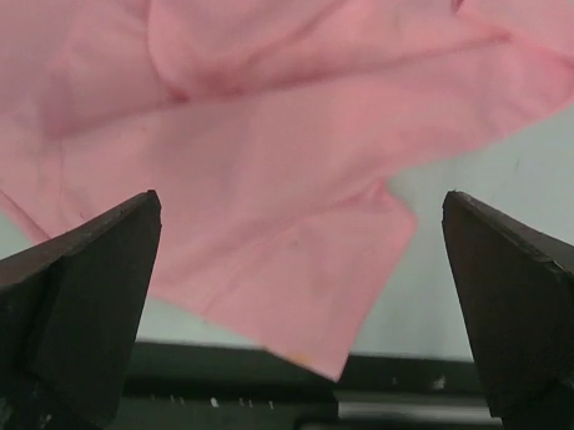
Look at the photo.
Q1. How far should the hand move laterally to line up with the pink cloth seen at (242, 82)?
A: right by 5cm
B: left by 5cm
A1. B

